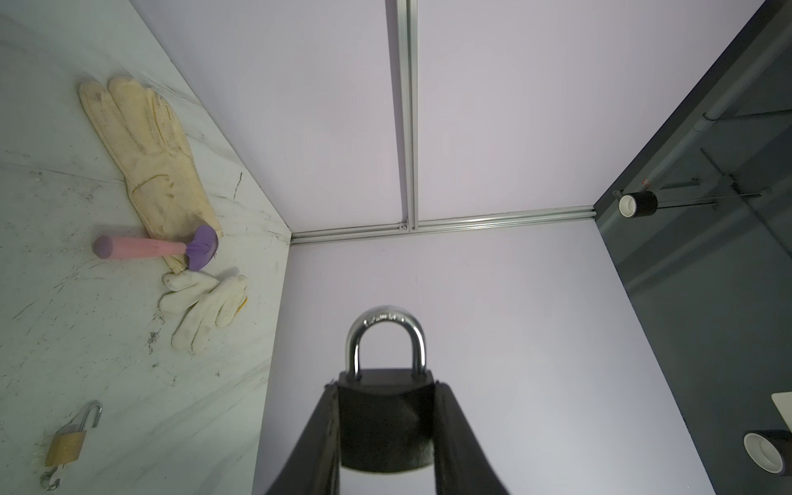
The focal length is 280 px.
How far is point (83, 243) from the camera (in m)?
0.308
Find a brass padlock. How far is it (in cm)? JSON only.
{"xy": [70, 437], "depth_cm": 27.7}
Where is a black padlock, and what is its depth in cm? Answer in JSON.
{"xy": [386, 399], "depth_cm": 8.9}
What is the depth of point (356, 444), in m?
0.092
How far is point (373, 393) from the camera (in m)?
0.089
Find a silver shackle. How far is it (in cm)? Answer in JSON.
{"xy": [386, 313], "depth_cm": 9.5}
